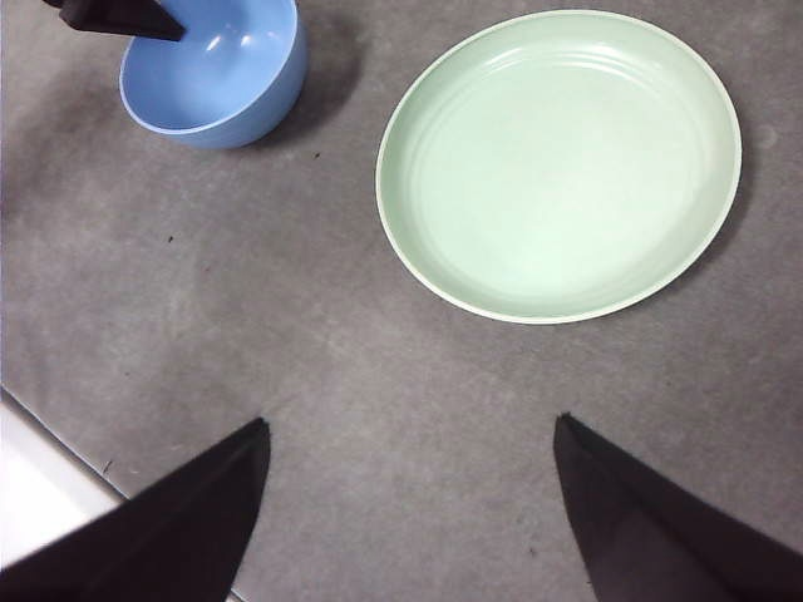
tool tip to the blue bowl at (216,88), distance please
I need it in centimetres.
39.2 centimetres
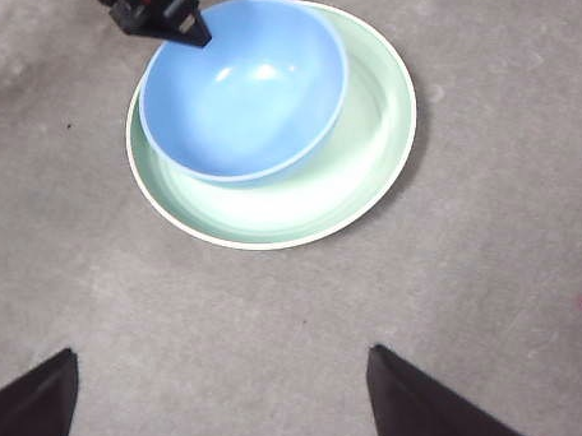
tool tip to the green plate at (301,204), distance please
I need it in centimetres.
27.7 centimetres
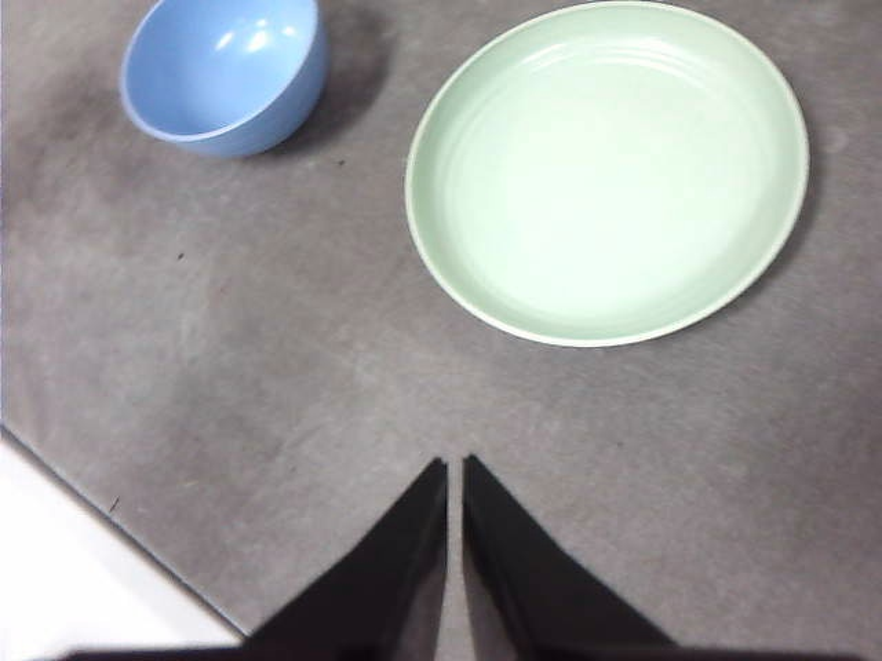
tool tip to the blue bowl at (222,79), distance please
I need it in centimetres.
40.2 centimetres
